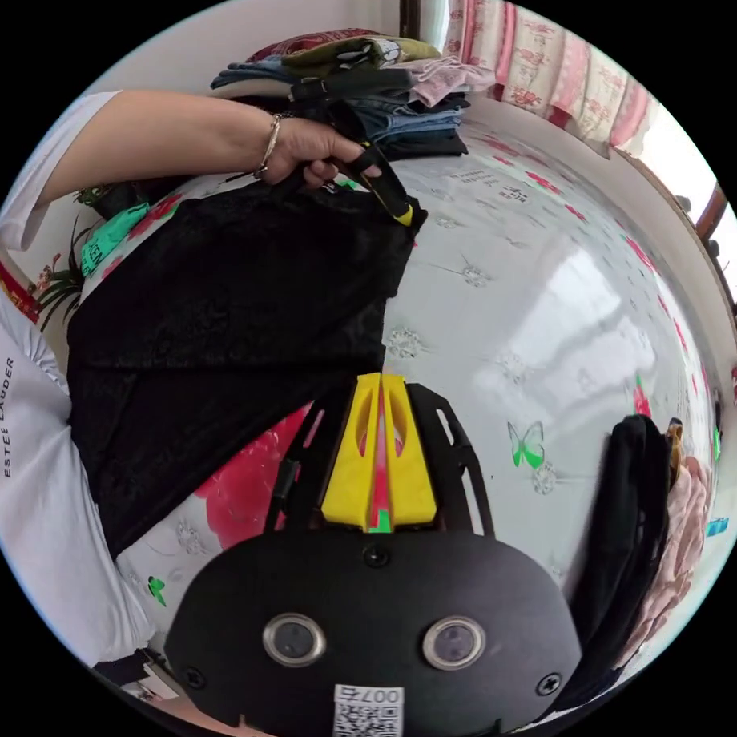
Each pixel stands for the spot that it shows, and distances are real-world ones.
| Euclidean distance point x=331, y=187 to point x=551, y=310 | 17.3 inches |
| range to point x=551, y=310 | 10.2 inches |
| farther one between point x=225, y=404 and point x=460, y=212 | point x=460, y=212 |
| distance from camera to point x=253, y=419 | 7.6 inches |
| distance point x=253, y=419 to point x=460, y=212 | 18.2 inches |
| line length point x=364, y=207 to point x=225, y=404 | 14.0 inches |
